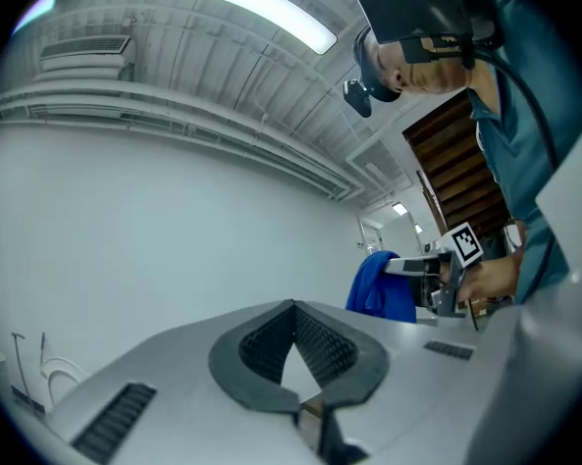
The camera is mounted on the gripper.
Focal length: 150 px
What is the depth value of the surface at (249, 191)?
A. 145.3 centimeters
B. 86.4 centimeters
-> A. 145.3 centimeters
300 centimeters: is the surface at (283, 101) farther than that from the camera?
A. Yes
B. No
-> B. No
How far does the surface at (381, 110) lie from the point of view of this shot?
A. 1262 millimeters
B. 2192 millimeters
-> A. 1262 millimeters
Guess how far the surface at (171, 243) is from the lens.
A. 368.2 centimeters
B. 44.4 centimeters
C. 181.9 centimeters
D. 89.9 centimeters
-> D. 89.9 centimeters
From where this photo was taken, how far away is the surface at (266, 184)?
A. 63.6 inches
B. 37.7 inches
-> A. 63.6 inches
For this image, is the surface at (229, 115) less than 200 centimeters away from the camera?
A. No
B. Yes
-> B. Yes
